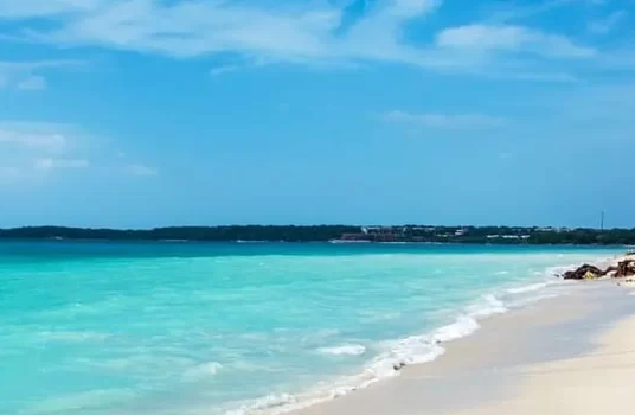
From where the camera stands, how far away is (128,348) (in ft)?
45.0

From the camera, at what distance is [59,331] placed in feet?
53.4

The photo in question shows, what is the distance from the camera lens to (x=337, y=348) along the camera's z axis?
13.6 meters

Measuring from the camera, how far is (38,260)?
65.0 metres

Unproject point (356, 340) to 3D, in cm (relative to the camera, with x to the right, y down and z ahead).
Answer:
(72, 251, 1460)

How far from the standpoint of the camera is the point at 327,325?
677 inches

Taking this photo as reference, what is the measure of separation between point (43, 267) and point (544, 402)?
4700 cm

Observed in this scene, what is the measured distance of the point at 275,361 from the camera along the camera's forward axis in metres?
12.2

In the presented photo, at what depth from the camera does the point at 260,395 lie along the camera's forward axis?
9.60 metres

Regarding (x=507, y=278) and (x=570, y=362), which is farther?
(x=507, y=278)

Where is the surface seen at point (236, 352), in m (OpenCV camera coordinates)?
(-1.39, 2.47, 13.14)

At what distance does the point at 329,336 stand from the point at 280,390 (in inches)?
216

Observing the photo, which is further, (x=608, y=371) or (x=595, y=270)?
(x=595, y=270)

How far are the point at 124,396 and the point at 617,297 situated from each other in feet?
62.9

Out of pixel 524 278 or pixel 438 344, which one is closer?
pixel 438 344

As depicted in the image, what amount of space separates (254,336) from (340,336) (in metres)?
1.72

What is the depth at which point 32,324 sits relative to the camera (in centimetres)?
1781

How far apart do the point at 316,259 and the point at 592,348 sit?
64.6 metres

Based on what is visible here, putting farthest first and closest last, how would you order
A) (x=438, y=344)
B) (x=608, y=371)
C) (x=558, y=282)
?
(x=558, y=282)
(x=438, y=344)
(x=608, y=371)

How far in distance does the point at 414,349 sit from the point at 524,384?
379 cm

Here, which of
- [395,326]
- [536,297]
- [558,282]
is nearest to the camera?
[395,326]

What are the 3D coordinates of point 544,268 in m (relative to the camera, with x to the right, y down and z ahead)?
(15.07, 4.05, 51.93)

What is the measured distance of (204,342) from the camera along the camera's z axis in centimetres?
1446
